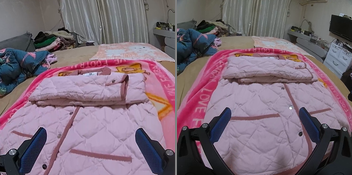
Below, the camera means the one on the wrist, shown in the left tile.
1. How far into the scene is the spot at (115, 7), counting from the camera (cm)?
~209.9 cm
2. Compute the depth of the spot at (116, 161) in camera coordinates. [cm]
~18.1 cm
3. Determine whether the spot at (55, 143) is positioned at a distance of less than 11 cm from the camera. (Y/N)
N
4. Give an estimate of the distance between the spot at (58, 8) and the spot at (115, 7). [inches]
~59.6 in
